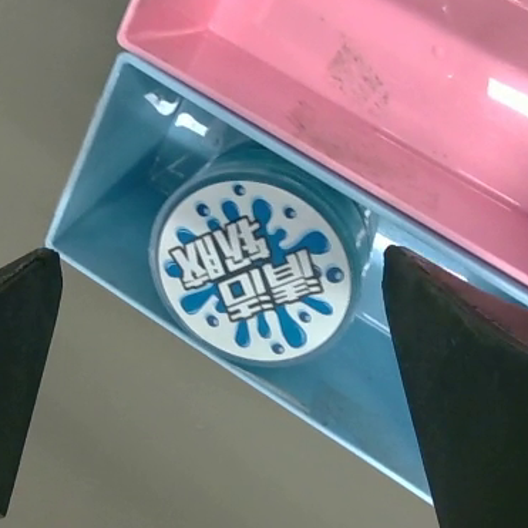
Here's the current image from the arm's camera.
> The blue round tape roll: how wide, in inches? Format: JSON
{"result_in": 2.4}
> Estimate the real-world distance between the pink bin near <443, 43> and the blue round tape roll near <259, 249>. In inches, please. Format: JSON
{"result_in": 4.0}
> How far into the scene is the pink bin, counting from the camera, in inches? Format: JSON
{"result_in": 7.6}
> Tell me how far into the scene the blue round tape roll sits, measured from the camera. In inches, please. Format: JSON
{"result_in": 6.2}
